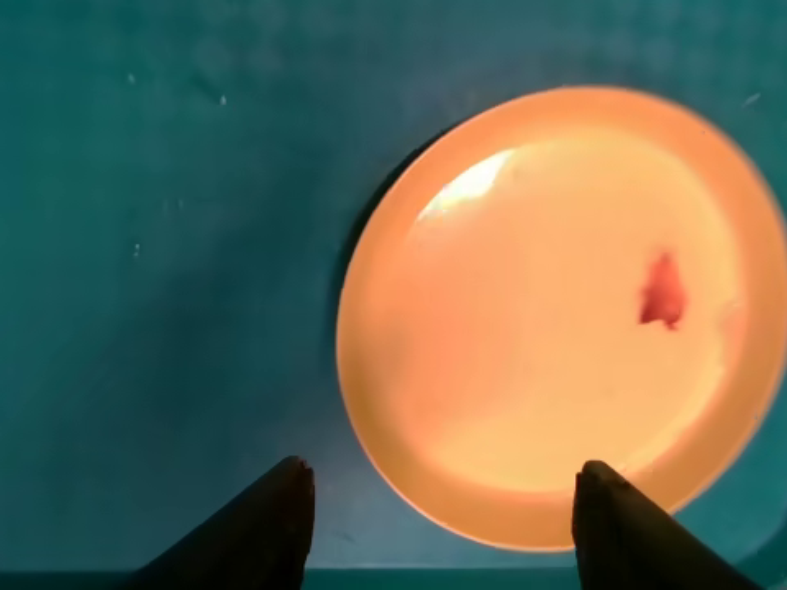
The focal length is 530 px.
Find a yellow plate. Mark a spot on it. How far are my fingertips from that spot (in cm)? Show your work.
Where the fingertips would meet: pixel (440, 484), depth ~ 9.5 cm
Yellow plate: pixel (564, 320), depth ~ 23.0 cm
Forward = object depth - fingertip depth = 23.0 - 9.5 = 13.5 cm
Right of the fingertips ~ 5.2 cm
Down from the fingertips ~ -2.3 cm
Total distance = sqrt(forward**2 + right**2 + down**2) = sqrt(13.5**2 + 5.2**2 + (-2.3)**2) = 14.6 cm
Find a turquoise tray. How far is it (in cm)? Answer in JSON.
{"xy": [168, 140], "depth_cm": 19.3}
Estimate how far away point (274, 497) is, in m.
0.075
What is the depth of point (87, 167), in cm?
19.0
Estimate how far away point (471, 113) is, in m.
0.208
